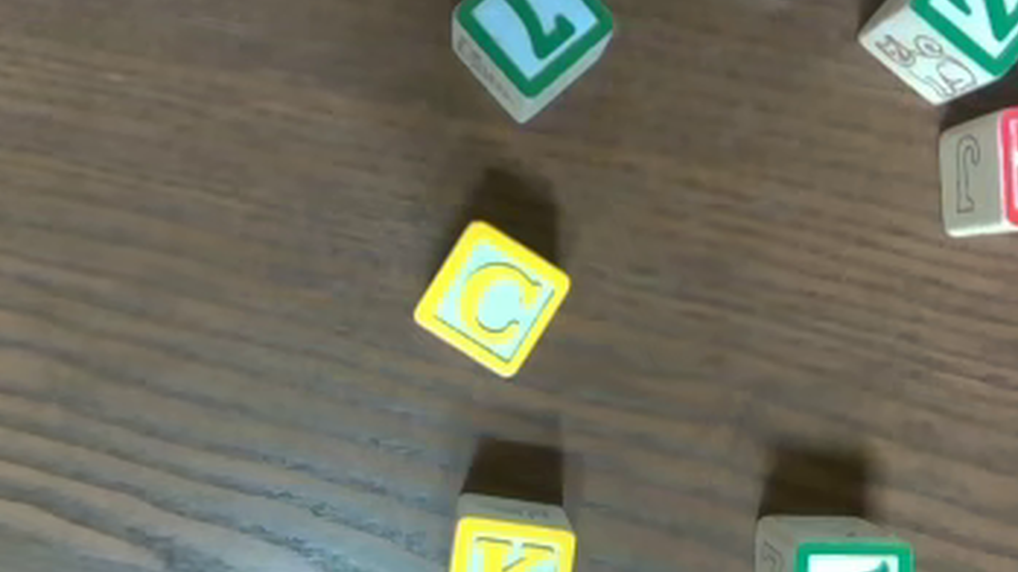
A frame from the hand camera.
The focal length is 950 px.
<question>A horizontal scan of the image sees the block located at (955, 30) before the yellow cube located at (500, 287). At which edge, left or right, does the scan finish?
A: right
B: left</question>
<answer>B</answer>
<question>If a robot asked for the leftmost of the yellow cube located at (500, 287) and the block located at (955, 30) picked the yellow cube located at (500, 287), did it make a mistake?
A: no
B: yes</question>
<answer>A</answer>
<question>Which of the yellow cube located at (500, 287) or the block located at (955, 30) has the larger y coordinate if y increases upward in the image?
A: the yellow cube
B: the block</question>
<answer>B</answer>
